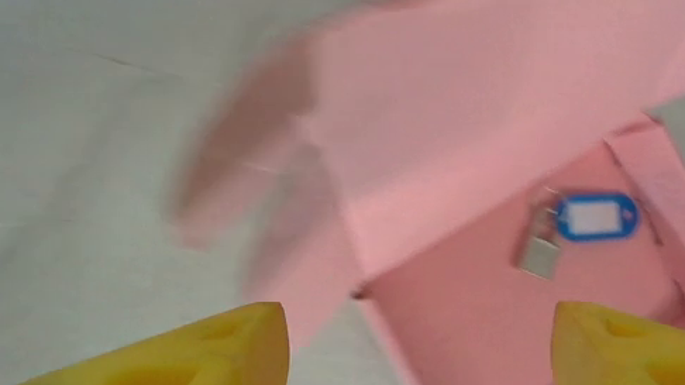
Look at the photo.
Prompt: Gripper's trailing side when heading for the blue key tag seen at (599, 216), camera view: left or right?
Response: Left

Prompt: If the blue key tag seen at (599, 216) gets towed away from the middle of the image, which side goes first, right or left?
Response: Right

